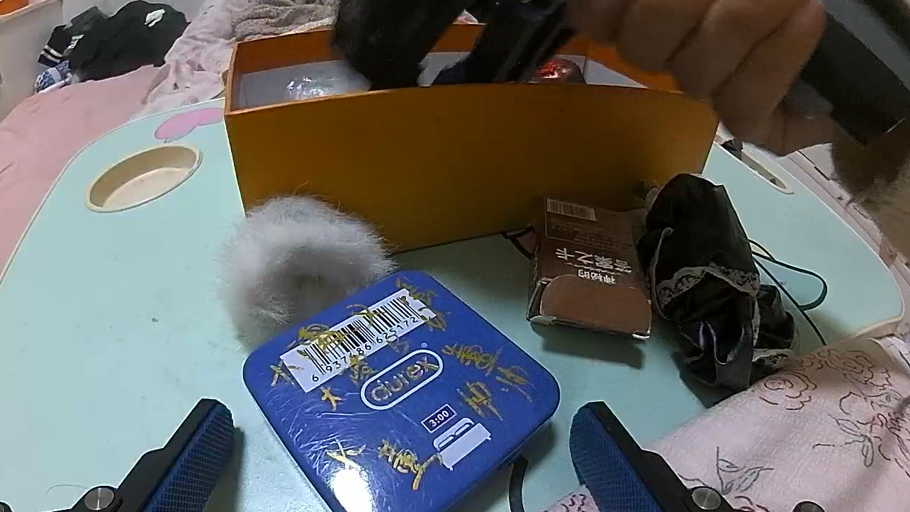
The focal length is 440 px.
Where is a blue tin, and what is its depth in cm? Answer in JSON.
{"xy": [402, 407], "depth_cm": 10.0}
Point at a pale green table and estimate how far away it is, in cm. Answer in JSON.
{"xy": [69, 308], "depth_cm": 14.8}
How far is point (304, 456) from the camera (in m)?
0.091
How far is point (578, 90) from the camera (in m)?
0.140
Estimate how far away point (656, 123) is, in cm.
16.3
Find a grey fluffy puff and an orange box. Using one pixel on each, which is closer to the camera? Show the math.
Grey fluffy puff: at (296, 265), depth ~ 12.3 cm
Orange box: at (459, 159), depth ~ 14.7 cm
Compare the depths: 12.3 < 14.7
Answer: grey fluffy puff
